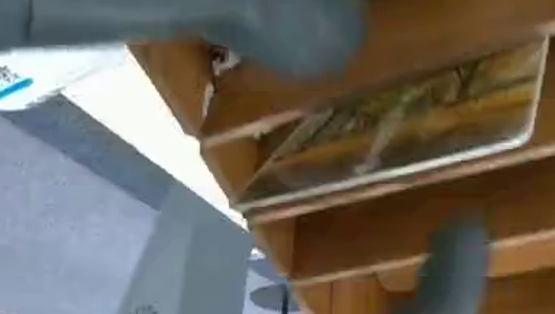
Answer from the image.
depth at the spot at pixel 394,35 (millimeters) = 142
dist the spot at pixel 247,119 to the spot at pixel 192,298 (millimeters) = 1197
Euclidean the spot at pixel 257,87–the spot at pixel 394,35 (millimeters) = 37
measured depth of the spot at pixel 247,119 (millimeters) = 155
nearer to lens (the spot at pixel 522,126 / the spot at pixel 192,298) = spot at pixel 522,126
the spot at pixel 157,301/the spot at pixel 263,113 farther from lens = spot at pixel 157,301
